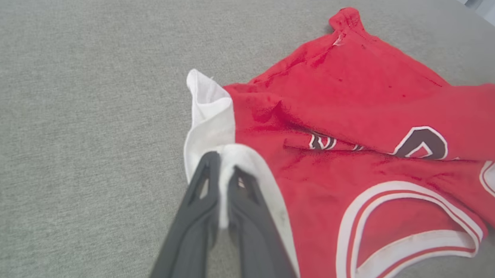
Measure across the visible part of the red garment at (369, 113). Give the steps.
Physical size ≈ 25.4 cm
Endpoints: (326, 35), (448, 254)
Size in pixels = sqrt((448 - 326)^2 + (254 - 35)^2) = 251 px
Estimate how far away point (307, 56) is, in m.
0.32
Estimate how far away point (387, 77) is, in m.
0.33
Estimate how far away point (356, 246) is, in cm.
21.2
